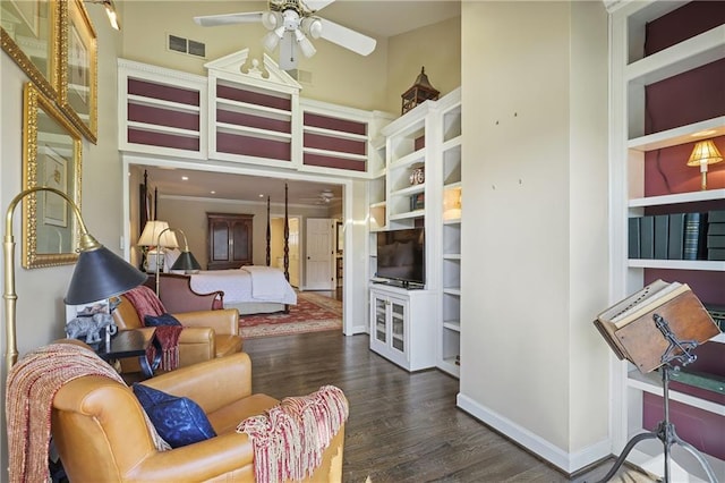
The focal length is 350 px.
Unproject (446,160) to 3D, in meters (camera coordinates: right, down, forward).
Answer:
(0.84, -0.80, 3.44)

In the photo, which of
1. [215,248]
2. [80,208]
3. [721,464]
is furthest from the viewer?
[215,248]

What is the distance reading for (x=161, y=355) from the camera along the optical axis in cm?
231

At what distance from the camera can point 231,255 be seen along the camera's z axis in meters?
9.24

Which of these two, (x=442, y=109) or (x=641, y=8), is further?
(x=442, y=109)

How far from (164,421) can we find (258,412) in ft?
1.84

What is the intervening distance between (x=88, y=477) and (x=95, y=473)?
0.07 meters

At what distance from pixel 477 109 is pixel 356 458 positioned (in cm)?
246

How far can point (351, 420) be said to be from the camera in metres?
2.46

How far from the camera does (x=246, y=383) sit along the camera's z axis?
1832 mm

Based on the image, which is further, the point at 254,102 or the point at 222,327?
the point at 254,102

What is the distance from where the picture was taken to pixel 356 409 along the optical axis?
261 centimetres

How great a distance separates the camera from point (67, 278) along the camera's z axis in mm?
2020

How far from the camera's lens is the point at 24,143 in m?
1.43

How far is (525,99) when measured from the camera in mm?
2170

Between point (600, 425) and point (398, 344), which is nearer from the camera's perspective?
point (600, 425)

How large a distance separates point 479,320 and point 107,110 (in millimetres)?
3442

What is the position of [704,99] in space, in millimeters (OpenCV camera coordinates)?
(1779, -740, 1801)

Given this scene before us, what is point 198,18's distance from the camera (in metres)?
2.21

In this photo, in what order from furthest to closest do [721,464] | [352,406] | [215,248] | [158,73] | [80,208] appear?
[215,248] > [158,73] > [352,406] > [80,208] > [721,464]

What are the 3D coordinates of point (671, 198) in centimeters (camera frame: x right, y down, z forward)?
(158, -22, 177)

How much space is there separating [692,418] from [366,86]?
4.52 metres

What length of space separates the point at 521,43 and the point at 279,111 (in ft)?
8.64
